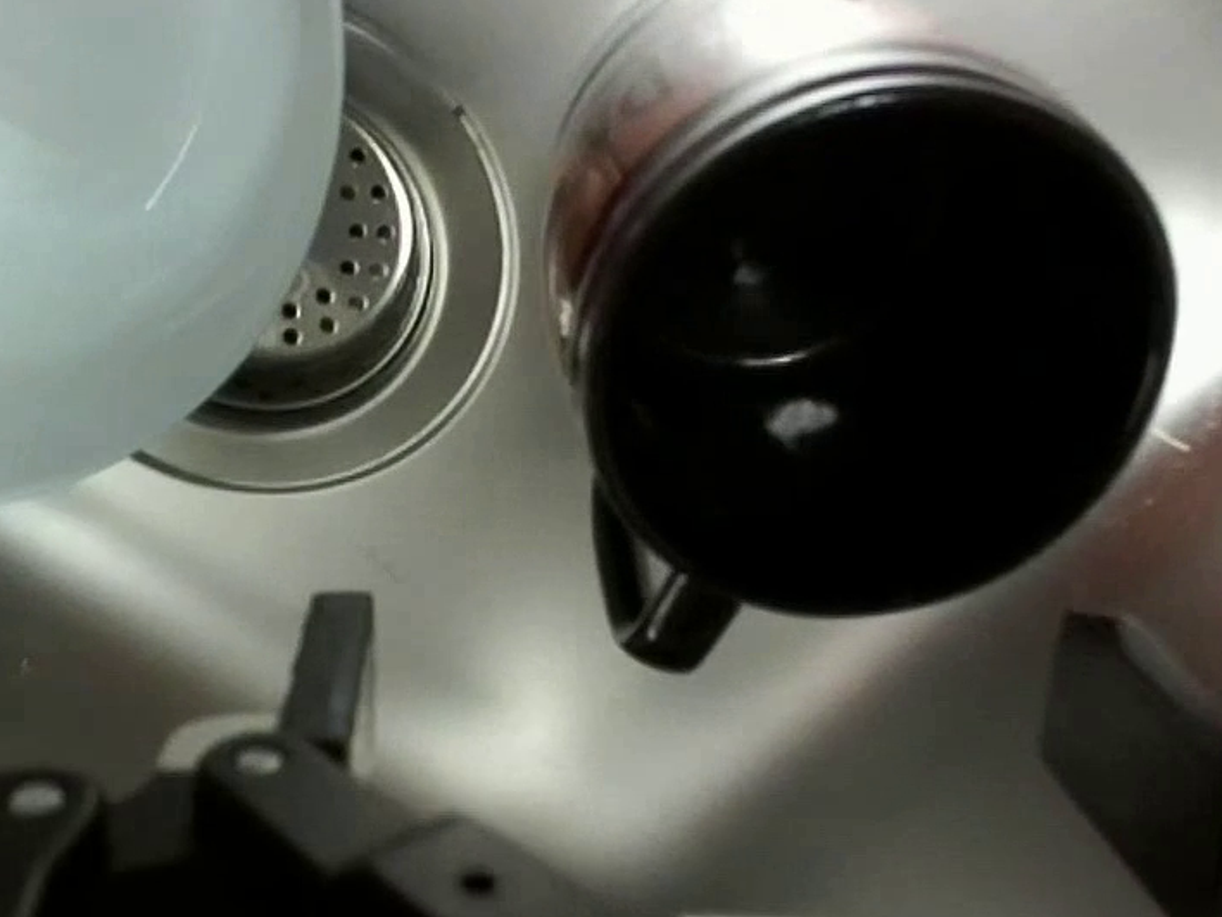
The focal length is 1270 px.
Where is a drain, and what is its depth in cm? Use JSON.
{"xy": [365, 366], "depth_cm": 31.1}
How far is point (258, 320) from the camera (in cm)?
23.1
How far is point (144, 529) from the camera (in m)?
0.329
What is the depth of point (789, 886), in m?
0.328
